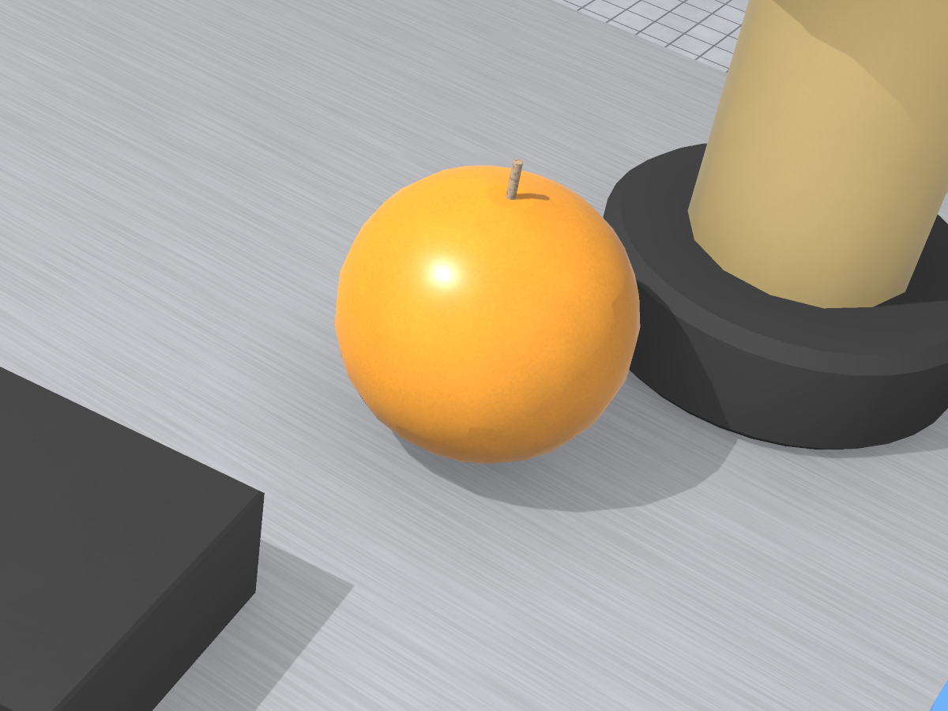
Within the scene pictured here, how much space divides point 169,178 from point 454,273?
0.164 m

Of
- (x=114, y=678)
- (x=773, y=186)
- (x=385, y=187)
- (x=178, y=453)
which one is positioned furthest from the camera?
(x=385, y=187)

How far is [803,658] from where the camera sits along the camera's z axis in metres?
0.357

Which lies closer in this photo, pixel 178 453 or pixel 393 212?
pixel 178 453

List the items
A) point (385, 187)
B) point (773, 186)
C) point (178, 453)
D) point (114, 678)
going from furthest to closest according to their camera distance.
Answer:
point (385, 187), point (773, 186), point (178, 453), point (114, 678)

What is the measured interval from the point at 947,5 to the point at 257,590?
0.714ft

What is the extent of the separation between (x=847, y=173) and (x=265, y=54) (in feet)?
0.816

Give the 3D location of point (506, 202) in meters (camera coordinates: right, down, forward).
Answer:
(0.008, -0.037, 0.360)

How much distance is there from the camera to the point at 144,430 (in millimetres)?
384

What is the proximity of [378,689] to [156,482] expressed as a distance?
6.8 centimetres

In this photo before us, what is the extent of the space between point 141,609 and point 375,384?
0.301ft

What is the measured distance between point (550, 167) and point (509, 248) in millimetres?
175

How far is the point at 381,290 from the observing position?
356mm

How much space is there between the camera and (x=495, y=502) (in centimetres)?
38.3

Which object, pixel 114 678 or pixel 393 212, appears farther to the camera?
pixel 393 212

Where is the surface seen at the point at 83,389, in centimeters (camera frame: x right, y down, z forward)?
(-10.4, 0.9, 39.3)

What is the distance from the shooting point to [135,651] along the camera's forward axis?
0.967ft

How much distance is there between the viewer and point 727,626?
1.186 feet

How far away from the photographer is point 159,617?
11.77 inches

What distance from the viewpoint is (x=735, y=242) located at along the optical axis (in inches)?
16.32

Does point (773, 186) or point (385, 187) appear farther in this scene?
point (385, 187)

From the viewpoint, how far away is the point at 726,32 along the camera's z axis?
210.5 cm

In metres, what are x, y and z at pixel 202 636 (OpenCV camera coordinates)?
(-0.060, 0.062, 0.326)
